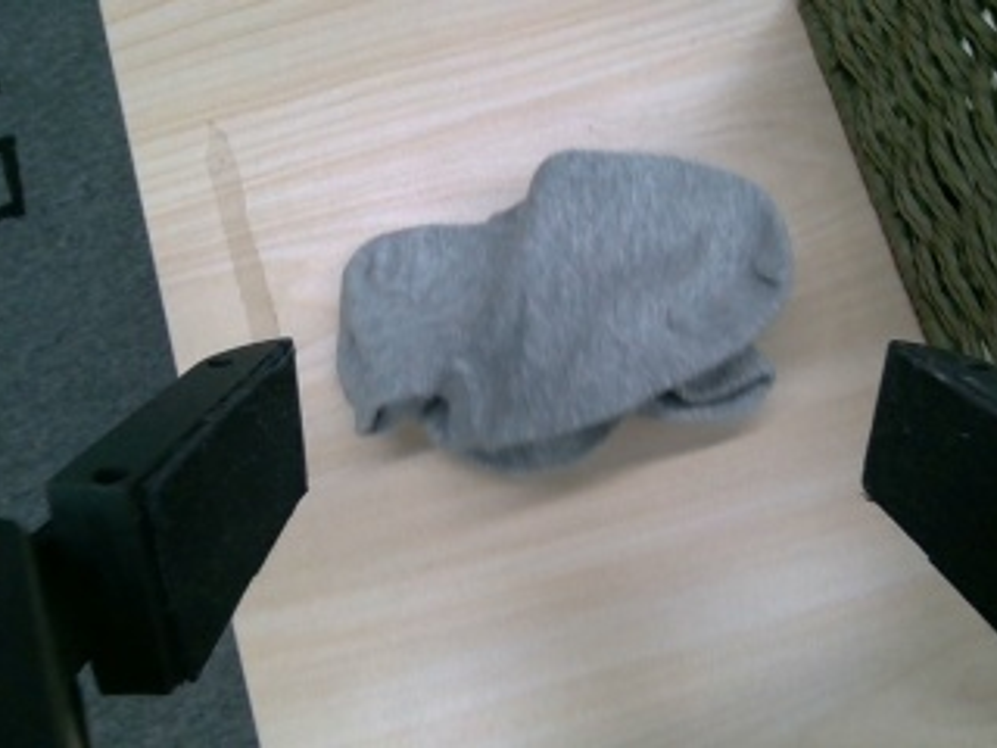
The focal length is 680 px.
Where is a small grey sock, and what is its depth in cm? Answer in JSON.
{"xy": [568, 316], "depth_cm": 20.1}
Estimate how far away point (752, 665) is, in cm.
20.3
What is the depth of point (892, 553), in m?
0.205
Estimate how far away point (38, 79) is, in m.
0.949
